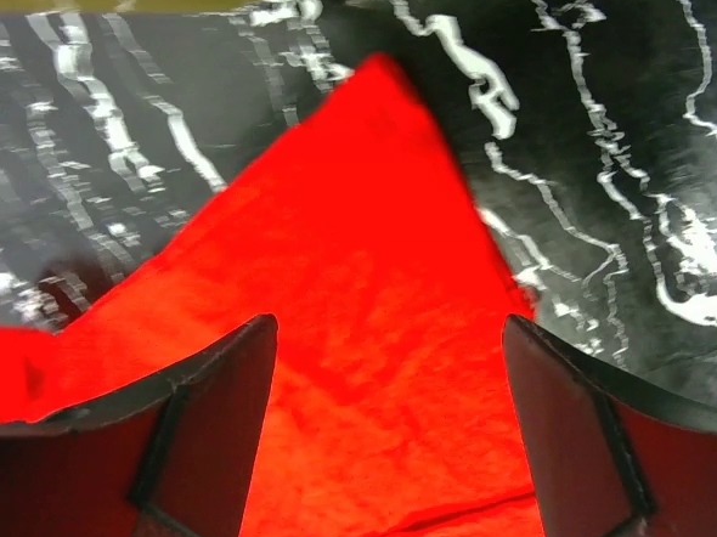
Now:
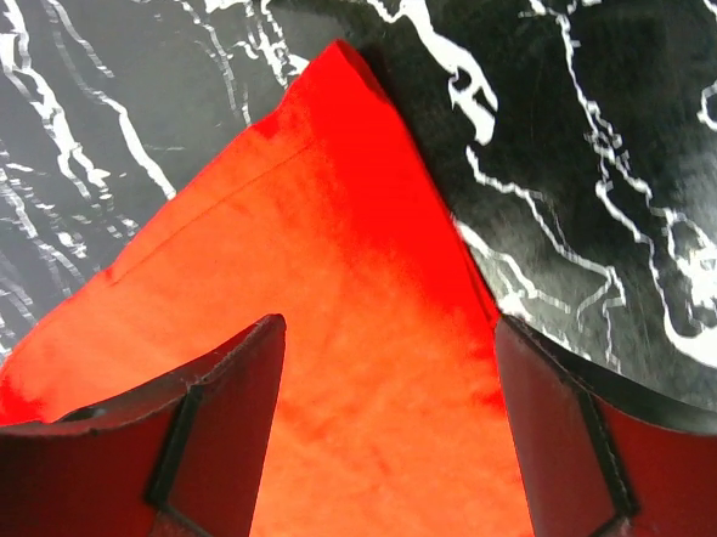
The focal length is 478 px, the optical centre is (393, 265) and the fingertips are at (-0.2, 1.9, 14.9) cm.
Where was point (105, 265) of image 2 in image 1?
[156, 253]
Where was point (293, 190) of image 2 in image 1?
[332, 182]
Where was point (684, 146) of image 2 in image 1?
[674, 140]
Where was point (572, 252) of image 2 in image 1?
[580, 230]
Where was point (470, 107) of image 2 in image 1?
[490, 108]
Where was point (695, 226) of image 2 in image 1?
[683, 207]
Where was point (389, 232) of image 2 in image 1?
[420, 217]
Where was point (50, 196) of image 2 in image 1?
[105, 190]
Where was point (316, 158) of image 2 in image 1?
[353, 155]
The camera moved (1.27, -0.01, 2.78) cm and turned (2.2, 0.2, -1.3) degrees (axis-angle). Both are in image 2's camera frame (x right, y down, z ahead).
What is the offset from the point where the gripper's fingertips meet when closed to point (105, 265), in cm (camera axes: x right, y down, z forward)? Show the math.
Same point in image 1: (156, 253)
Lens distortion: small
Corrected for the turn = (156, 253) rotated by (-2.2, -0.2, 1.3) degrees = (154, 266)
Disparity in x = 154 - 105 = 49 px
Pixels from centre = 154 - 393 = -239 px
Depth = (focal length × move right - pixels from centre × move ahead) / disparity = (478 × 1.27 - (-239) × 2.78) / 49 = (607.06 - (-664.42)) / 49 = 1271.48 / 49 = 25.9 cm
Right of the camera ≈ -15.8 cm
Down from the camera ≈ 0.0 cm
From the fingertips = (right, down, depth) - fingertips = (-15.8, 0.0, 25.9) - (-0.2, 1.9, 14.9) = (-15.6, -1.9, 11.0) cm
Would the fingertips close on that exact spot? no
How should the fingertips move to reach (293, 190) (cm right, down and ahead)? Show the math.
Same point in image 1: (332, 182)
Lens distortion: small
Corrected for the turn = (332, 182) rotated by (-2.2, -0.2, 1.3) degrees = (332, 199)
Disparity in x = 332 - 293 = 39 px
Pixels from centre = 332 - 393 = -61 px
Depth = (focal length × move right - pixels from centre × move ahead) / disparity = (478 × 1.27 - (-61) × 2.78) / 39 = (607.06 - (-169.58)) / 39 = 776.64 / 39 = 19.9 cm
Right of the camera = (x - centre x) × depth / focal length = (293 - 393) × 19.9 / 478 = -4.2 cm
Down from the camera = (y - centre y) × depth / focal length = (190 - 265) × 19.9 / 478 = -3.1 cm
From the fingertips = (right, down, depth) - fingertips = (-4.2, -3.1, 19.9) - (-0.2, 1.9, 14.9) = (-4.0, -5.0, 5.0) cm
Would the fingertips close on that exact spot? no
